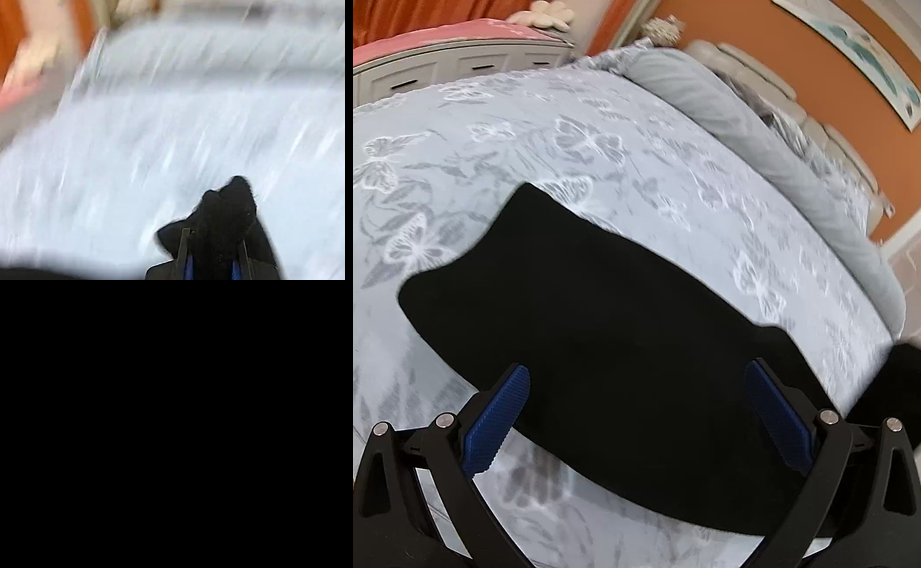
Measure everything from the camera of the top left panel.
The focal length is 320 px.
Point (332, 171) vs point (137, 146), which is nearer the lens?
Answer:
point (332, 171)
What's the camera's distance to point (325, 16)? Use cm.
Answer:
116.4
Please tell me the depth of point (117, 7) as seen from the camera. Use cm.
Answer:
225.9
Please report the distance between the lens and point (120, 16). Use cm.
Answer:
226.6
